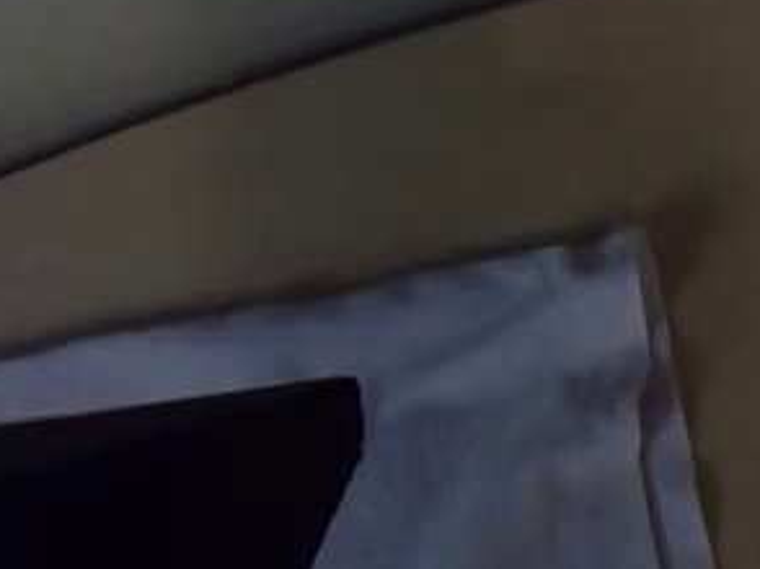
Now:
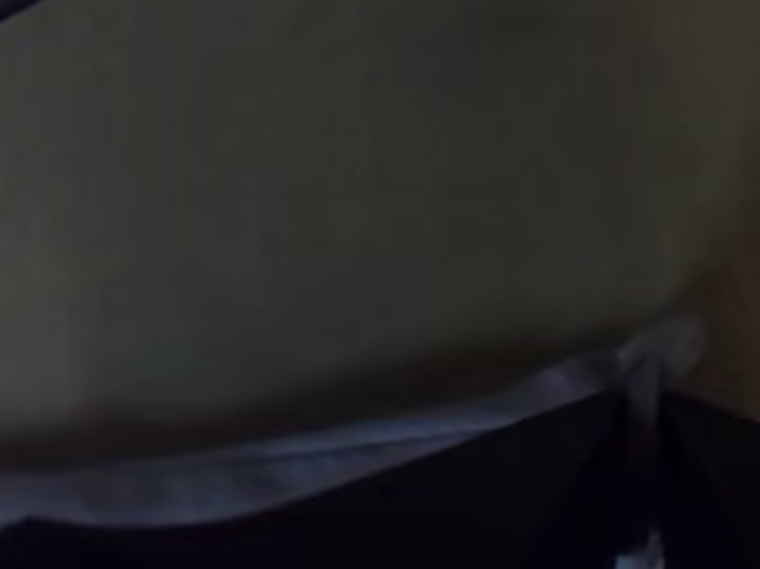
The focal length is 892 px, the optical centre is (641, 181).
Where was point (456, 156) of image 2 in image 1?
[525, 155]
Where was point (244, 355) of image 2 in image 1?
[407, 247]
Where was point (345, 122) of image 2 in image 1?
[471, 139]
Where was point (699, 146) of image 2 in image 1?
[639, 151]
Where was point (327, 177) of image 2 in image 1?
[460, 164]
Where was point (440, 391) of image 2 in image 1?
[508, 260]
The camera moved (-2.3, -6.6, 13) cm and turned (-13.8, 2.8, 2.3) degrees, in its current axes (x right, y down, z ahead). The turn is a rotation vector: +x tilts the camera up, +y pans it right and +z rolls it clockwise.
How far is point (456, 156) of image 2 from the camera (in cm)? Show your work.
Match in image 1: (525, 155)
Lens distortion: small
Without the rotation = (525, 155) rotated by (13.8, -2.8, -2.3) degrees = (470, -61)
Disparity in y = -61 - 156 = -217 px
Pixels from centre = -61 - 181 = -242 px
Depth = (focal length · move down - pixels from centre · move ahead) / disparity = (892 · (-6.6) - (-242) · 13) / (-217) = (-5887.2 - (-3146)) / (-217) = -2741.2 / (-217) = 12.6 cm
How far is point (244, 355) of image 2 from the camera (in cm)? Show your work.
Match in image 1: (407, 247)
Lens distortion: too large to triangulate
Depth ≈ 12.4 cm
